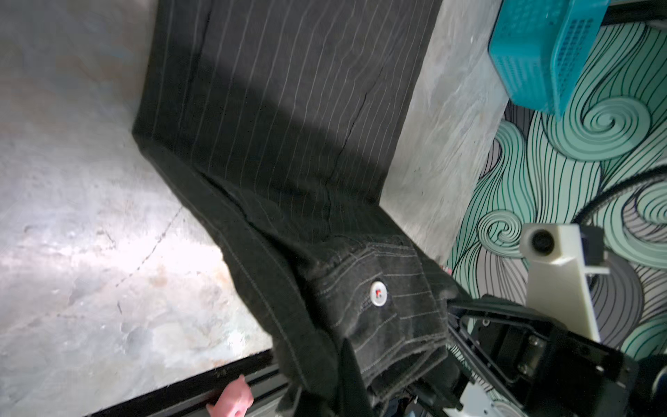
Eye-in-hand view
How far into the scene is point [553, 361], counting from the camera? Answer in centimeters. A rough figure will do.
Approximately 17 cm
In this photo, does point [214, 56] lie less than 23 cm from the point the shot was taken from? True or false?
True
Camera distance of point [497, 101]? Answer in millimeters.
Approximately 546 mm
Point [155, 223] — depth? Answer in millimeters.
Approximately 158 mm
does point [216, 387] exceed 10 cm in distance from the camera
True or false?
True
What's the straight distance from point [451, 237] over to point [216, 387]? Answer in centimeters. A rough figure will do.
Approximately 59 cm
